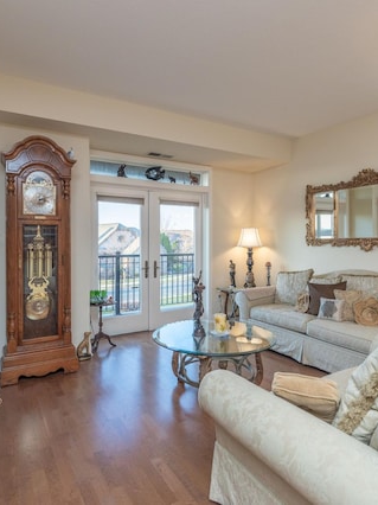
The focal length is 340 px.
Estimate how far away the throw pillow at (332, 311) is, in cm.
349.3
